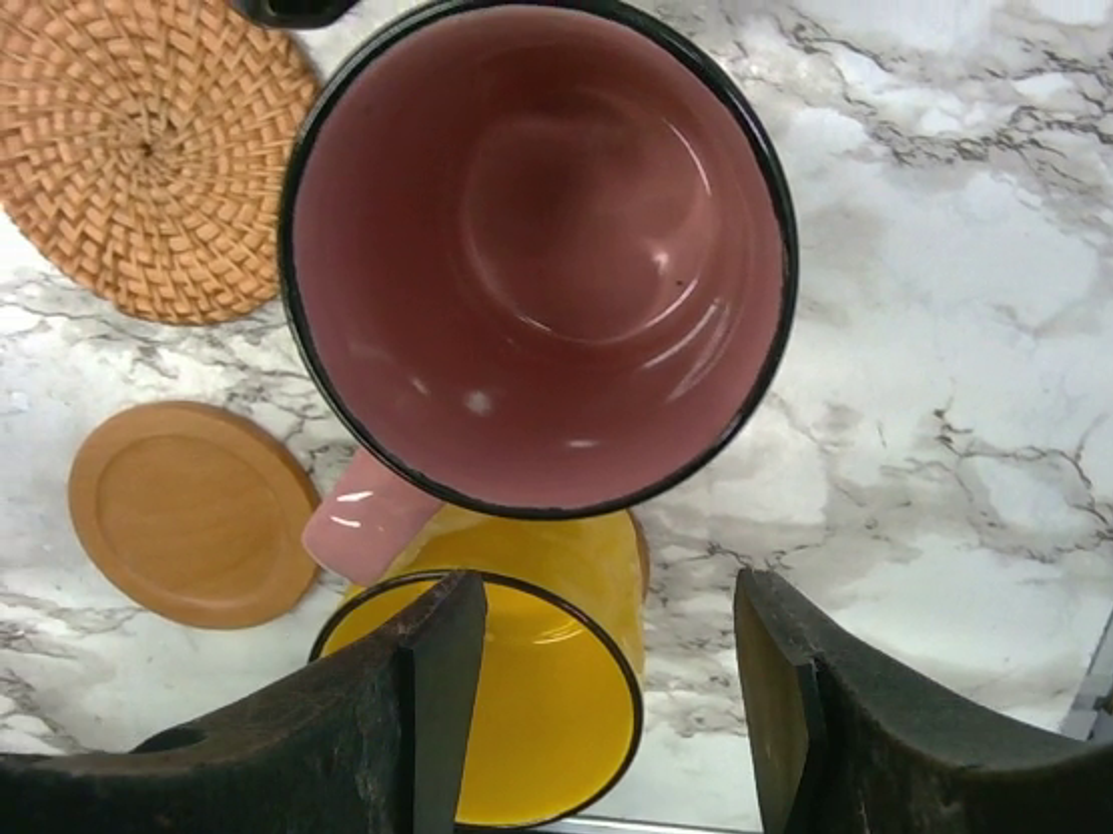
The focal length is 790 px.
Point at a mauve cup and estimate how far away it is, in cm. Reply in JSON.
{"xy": [542, 231], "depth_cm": 23.2}
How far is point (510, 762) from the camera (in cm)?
24.0
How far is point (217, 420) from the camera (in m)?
0.267
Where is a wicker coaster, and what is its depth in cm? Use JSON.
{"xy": [149, 111], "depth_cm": 23.0}
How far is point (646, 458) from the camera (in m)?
0.155
